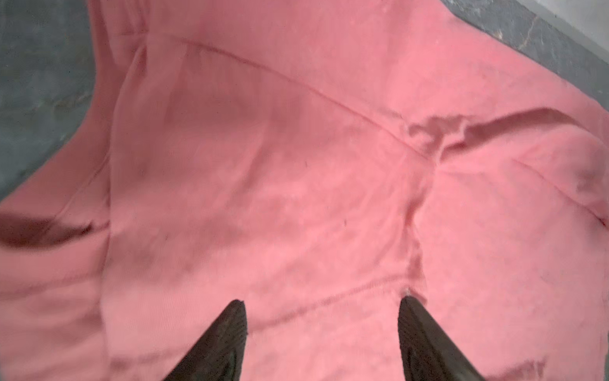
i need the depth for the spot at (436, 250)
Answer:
It's 8.5 in away.
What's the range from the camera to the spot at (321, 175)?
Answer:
The spot at (321, 175) sits about 6.8 in away.
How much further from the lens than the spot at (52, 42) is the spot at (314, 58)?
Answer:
1.7 in, approximately.
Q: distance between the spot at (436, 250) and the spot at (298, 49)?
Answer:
Best guess: 7.2 in.
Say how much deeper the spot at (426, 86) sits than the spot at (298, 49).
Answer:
1.6 in.
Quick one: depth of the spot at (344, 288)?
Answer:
I'd estimate 7.3 in.
